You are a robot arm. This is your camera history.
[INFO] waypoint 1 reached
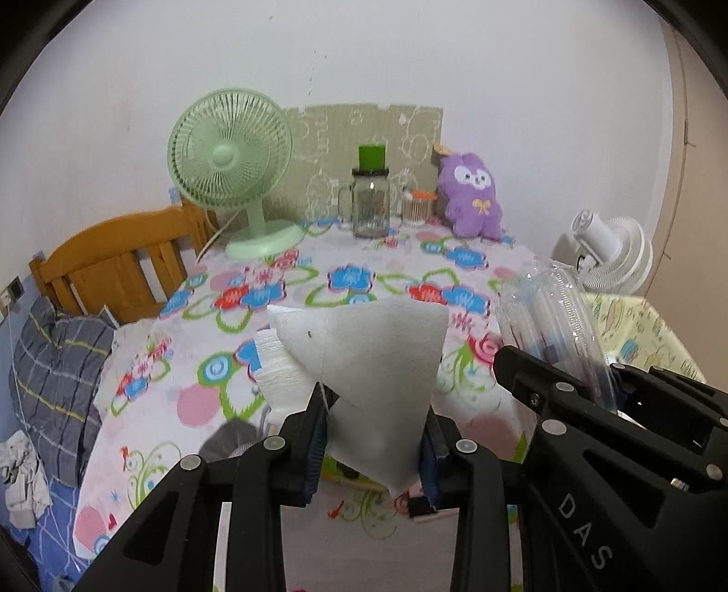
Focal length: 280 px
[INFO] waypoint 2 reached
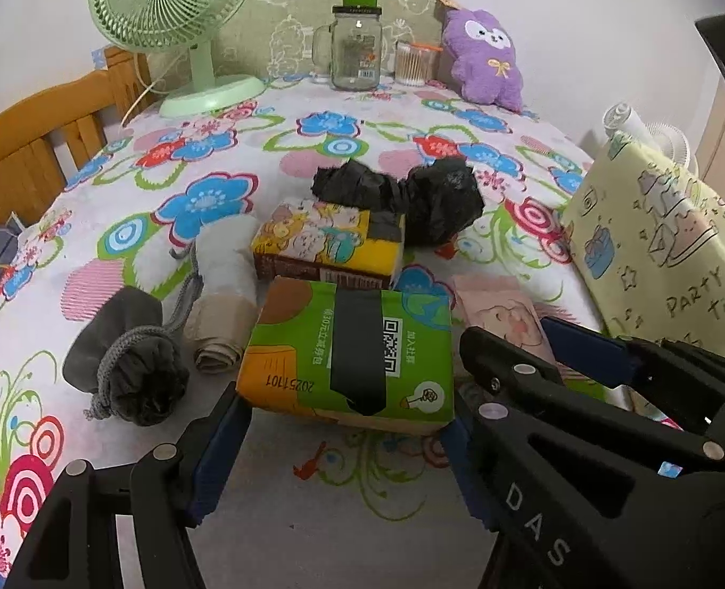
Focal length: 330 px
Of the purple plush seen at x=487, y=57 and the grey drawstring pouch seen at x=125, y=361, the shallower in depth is the grey drawstring pouch.
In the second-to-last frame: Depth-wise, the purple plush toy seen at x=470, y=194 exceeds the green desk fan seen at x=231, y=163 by 6.9 inches.
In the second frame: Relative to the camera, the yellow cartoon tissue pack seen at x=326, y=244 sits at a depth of 6.2 inches.
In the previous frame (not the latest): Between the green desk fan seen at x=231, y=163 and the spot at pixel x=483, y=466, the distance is 18.3 inches.
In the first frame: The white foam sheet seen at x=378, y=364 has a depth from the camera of 3.3 inches.
